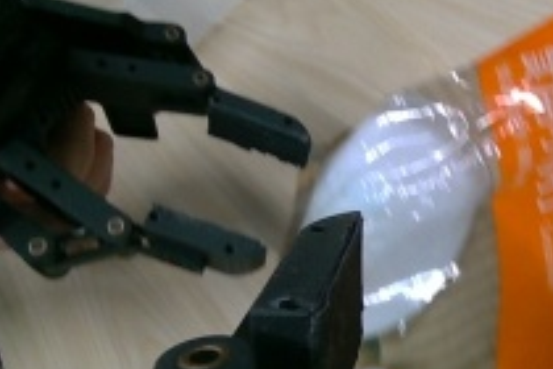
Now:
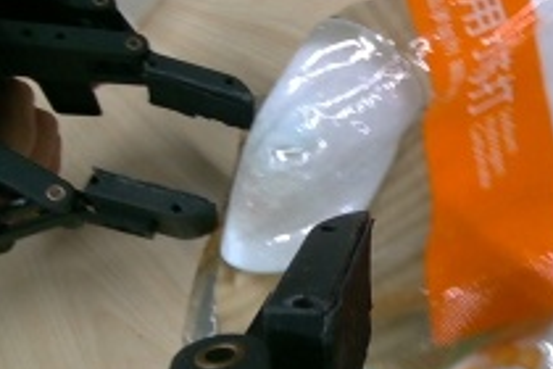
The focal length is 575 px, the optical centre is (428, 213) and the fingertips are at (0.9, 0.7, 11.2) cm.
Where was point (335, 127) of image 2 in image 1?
[402, 199]
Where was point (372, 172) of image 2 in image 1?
[441, 253]
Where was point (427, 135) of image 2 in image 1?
[497, 225]
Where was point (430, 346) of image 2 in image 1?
out of view
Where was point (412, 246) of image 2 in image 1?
[483, 342]
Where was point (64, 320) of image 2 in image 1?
[109, 343]
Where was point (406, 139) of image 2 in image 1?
[475, 226]
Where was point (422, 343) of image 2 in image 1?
out of view
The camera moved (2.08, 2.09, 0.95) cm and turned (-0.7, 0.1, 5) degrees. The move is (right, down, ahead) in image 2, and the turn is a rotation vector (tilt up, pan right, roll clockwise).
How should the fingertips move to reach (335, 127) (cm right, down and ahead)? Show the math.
In image 1: (402, 199)
Lens distortion: small
With the camera's turn undone = (402, 199) rotated by (0.7, -0.1, -5) degrees = (400, 194)
Disparity in y = 194 - 127 = 67 px
Pixels from centre = 194 - 213 = -19 px
Depth = (focal length * move down - pixels from centre * move ahead) / disparity = (575 * 2.09 - (-19) * 0.95) / 67 = (1201.75 - (-18.05)) / 67 = 1219.8 / 67 = 18.2 cm
Right of the camera = (x - centre x) * depth / focal length = (335 - 428) * 18.2 / 575 = -2.9 cm
Down from the camera = (y - centre y) * depth / focal length = (127 - 213) * 18.2 / 575 = -2.7 cm
From the fingertips = (right, down, depth) - fingertips = (-2.9, -2.7, 18.2) - (0.9, 0.7, 11.2) = (-3.8, -3.4, 7.0) cm
If I closed now, would that point be between the fingertips? no
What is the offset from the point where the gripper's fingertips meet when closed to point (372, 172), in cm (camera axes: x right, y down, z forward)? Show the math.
In image 1: (441, 253)
Lens distortion: small
With the camera's turn undone = (441, 253) rotated by (0.7, -0.1, -5) degrees = (443, 245)
Disparity in y = 245 - 172 = 73 px
Pixels from centre = 245 - 213 = 32 px
Depth = (focal length * move down - pixels from centre * move ahead) / disparity = (575 * 2.09 - 32 * 0.95) / 73 = (1201.75 - 30.4) / 73 = 1171.35 / 73 = 16.0 cm
Right of the camera = (x - centre x) * depth / focal length = (372 - 428) * 16.0 / 575 = -1.6 cm
Down from the camera = (y - centre y) * depth / focal length = (172 - 213) * 16.0 / 575 = -1.1 cm
From the fingertips = (right, down, depth) - fingertips = (-1.6, -1.1, 16.0) - (0.9, 0.7, 11.2) = (-2.5, -1.8, 4.8) cm
If I closed now, would that point be between the fingertips? no
